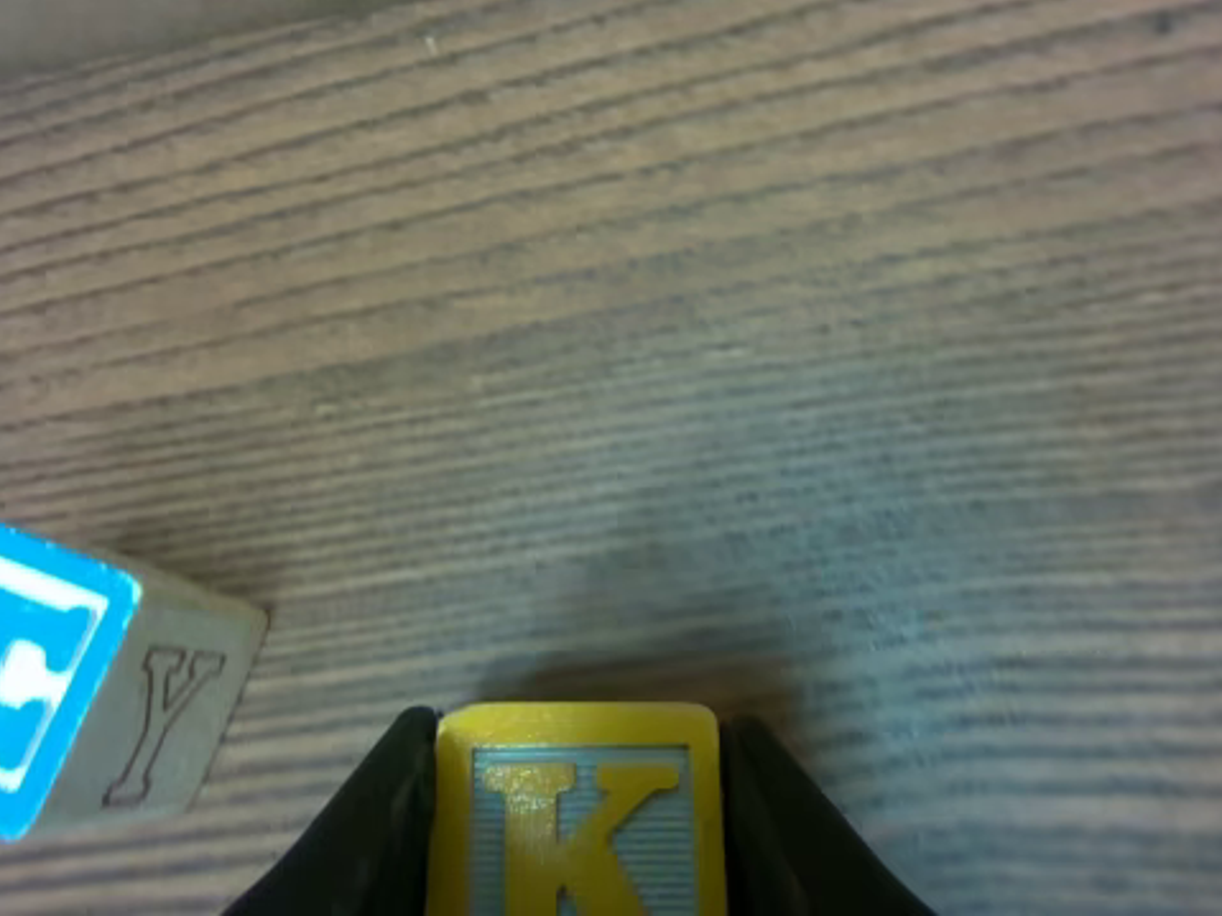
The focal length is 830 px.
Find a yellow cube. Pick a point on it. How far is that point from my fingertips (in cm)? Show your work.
Where the fingertips would meet: at (607, 757), depth ≈ 9.5 cm
Yellow cube: at (575, 779), depth ≈ 7.9 cm
Ahead = object depth - fingertip depth = 7.9 - 9.5 = -1.6 cm
Right of the fingertips ≈ -0.3 cm
Down from the fingertips ≈ -0.4 cm
Total distance = √(ahead² + right² + down²) = √((-1.6)² + (-0.3)² + (-0.4)²) = 1.7 cm
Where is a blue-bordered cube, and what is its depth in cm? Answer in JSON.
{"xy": [36, 710], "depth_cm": 9.3}
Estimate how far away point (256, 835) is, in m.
0.116
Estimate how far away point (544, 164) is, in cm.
14.4
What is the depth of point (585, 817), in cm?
7.8
